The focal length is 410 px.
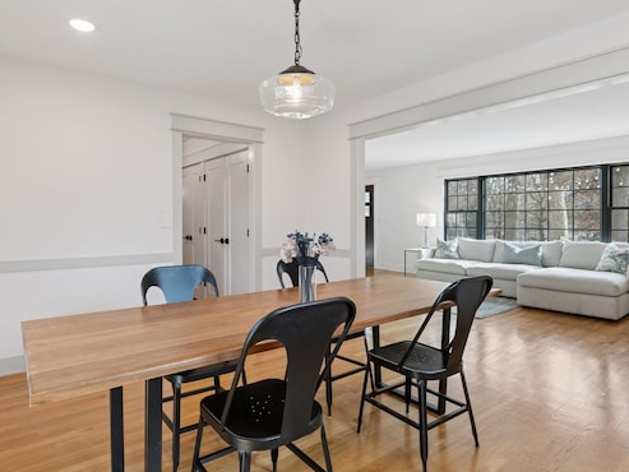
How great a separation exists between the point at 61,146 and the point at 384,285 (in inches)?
108

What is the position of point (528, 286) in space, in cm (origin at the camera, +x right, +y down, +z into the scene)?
(281, 66, 551)

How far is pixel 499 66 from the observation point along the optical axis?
10.00ft

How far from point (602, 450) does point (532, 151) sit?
581 cm

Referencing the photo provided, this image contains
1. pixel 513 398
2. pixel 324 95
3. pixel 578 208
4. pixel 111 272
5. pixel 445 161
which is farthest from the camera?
pixel 445 161

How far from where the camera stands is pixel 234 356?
53.8 inches

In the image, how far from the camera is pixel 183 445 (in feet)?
6.89

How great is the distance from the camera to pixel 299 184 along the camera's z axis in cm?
467

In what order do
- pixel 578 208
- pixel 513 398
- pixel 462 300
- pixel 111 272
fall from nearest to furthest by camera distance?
pixel 462 300
pixel 513 398
pixel 111 272
pixel 578 208

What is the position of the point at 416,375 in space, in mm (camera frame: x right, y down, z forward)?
(489, 676, 1994)

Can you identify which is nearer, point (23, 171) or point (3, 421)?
point (3, 421)

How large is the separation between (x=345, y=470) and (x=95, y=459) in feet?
4.01

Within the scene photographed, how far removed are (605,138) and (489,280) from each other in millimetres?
5491

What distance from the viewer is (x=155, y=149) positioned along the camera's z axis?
360 centimetres

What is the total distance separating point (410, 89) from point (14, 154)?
10.7 ft

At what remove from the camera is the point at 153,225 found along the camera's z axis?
361cm

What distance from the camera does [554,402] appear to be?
8.89ft

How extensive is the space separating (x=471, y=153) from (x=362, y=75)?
463 centimetres

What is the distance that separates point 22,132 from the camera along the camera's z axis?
298cm

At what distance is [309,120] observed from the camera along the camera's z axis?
15.3ft

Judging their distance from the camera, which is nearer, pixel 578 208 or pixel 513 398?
pixel 513 398

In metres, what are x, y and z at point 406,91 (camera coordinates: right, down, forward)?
(0.82, -1.31, 3.71)

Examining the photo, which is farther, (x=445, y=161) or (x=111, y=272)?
(x=445, y=161)
